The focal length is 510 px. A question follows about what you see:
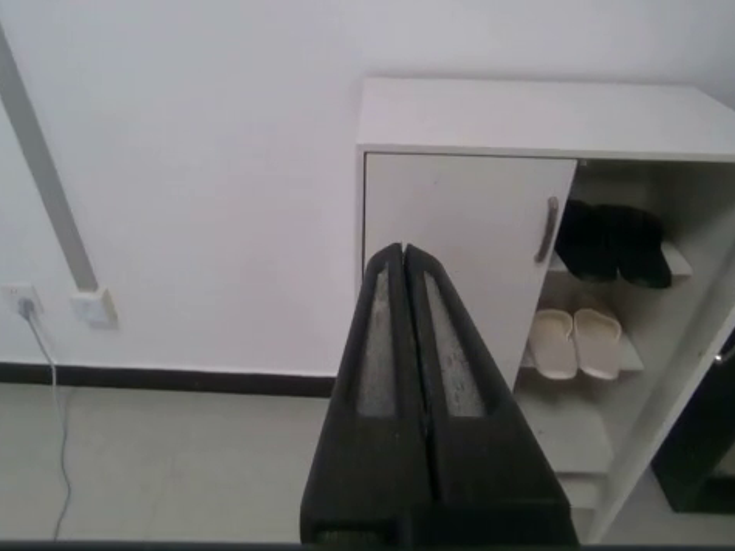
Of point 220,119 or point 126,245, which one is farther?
point 126,245

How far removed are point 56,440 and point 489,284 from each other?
100.1cm

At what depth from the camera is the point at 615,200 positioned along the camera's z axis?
0.87m

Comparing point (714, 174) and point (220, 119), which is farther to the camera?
point (220, 119)

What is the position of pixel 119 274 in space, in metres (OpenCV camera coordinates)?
(-0.487, -0.001, 0.995)

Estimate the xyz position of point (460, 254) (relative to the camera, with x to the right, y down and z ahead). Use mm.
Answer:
(111, -25, 619)

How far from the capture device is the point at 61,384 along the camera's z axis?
3.887 feet

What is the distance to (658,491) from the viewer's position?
1.05 m

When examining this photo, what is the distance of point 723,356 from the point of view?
0.81 m

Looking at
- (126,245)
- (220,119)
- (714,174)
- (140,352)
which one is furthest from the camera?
(140,352)

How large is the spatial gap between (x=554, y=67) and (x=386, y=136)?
0.36 metres

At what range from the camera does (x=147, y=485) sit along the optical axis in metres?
1.02

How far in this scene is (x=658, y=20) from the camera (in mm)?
717

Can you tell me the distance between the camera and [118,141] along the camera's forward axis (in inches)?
32.70

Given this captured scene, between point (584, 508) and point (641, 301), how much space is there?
0.44 metres

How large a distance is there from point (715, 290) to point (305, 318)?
27.62 inches

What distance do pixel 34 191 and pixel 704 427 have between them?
1238 millimetres

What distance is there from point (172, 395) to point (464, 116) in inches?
36.46

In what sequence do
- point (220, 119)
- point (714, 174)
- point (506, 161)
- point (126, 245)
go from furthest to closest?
point (126, 245) → point (220, 119) → point (714, 174) → point (506, 161)

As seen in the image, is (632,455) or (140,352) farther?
(140,352)

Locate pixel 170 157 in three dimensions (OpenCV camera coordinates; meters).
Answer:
(-0.327, -0.196, 0.845)

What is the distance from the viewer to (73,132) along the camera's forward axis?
0.82m

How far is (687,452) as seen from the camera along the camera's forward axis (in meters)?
0.93
